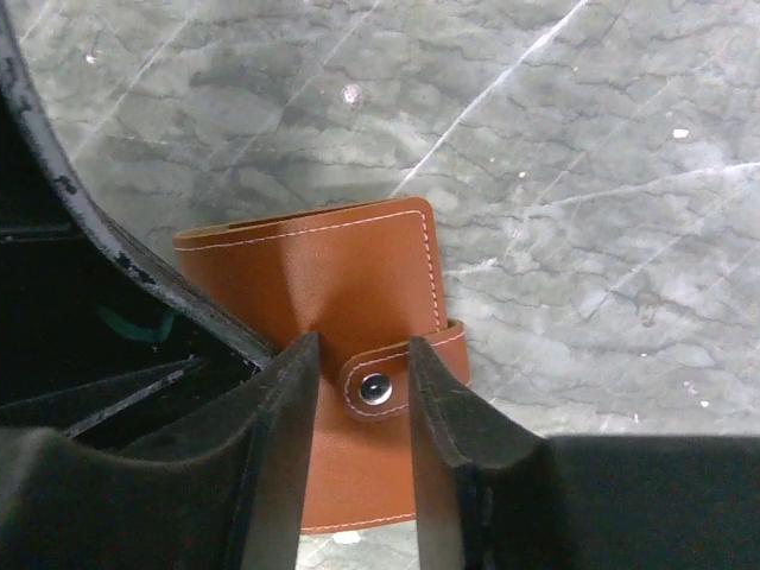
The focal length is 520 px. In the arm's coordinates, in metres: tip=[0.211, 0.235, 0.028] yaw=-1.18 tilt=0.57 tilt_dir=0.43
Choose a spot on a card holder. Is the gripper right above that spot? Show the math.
Card holder: at (331, 270)
Going straight down, the gripper lands at: (361, 347)
Error right in the image ~ -0.008 m
Error up in the image ~ 0.023 m
Image right, in the arm's axes = (cos(yaw), sin(yaw)) = (cos(-1.18), sin(-1.18)) = (0.381, -0.925)
Image up, in the arm's axes = (-sin(yaw), cos(yaw)) = (0.925, 0.381)
Move = error right * image right + error up * image up = -0.008 * (0.381, -0.925) + 0.023 * (0.925, 0.381) = (0.018, 0.016) m
Goal = tip + move = (0.211, 0.235) + (0.018, 0.016) = (0.229, 0.251) m
Distance to move = sqrt(0.018**2 + 0.016**2) = 0.024 m
Lined up (within 0.02 m)? 0.024 >= 0.02, so no
